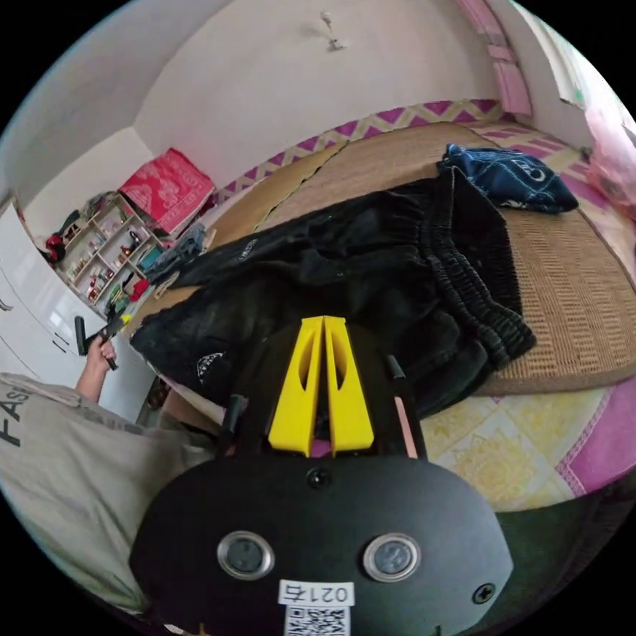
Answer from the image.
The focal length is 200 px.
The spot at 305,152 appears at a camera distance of 2.43 meters.
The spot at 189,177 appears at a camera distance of 2.91 meters.
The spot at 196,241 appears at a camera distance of 1.22 meters.
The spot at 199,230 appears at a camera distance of 1.27 meters.
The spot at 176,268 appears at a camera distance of 1.26 meters.
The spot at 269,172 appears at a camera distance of 2.84 meters.
